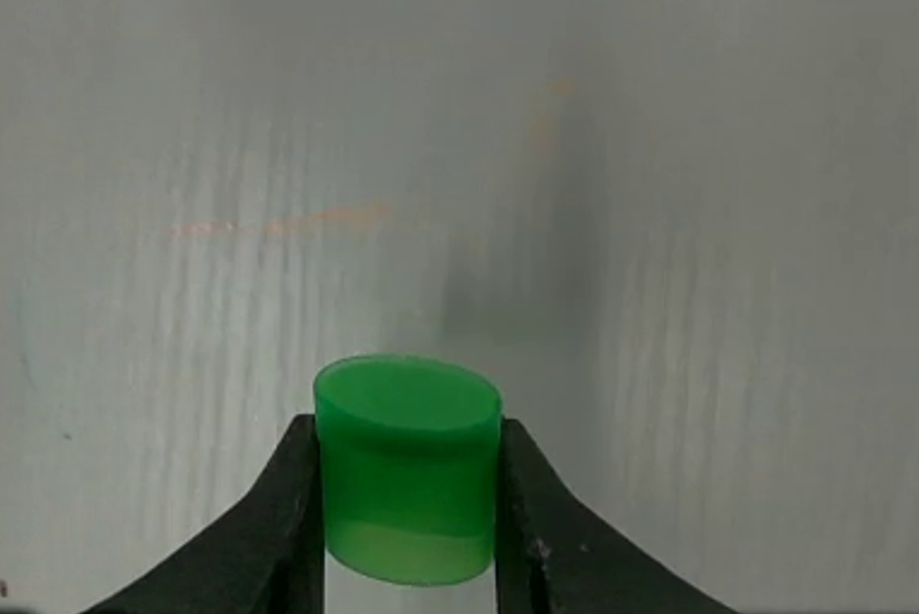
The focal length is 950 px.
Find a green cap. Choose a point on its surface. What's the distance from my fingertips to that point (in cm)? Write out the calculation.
Where the fingertips would meet: pixel (414, 442), depth ≈ 14.9 cm
Green cap: pixel (407, 422), depth ≈ 13.0 cm
Ahead = object depth - fingertip depth = 13.0 - 14.9 = -1.9 cm
Right of the fingertips ≈ -0.1 cm
Down from the fingertips ≈ -0.5 cm
Straight-line distance = sqrt(ahead^2 + right^2 + down^2) = sqrt((-1.9)^2 + (-0.1)^2 + (-0.5)^2) = 2.0 cm
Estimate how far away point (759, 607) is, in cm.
17.1
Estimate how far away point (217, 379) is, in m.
0.177
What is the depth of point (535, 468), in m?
0.122
